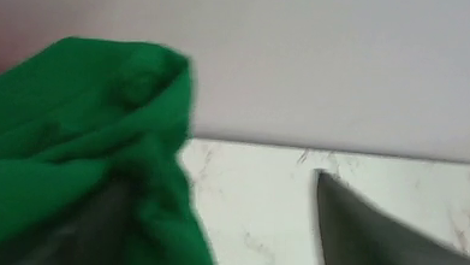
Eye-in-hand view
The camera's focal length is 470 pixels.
can u tell if the green cloth at column 90, row 110 is left or right of gripper
left

How far is the green cloth at column 90, row 110 from where the picture was taken, in centimeters? Digits only.
13.2

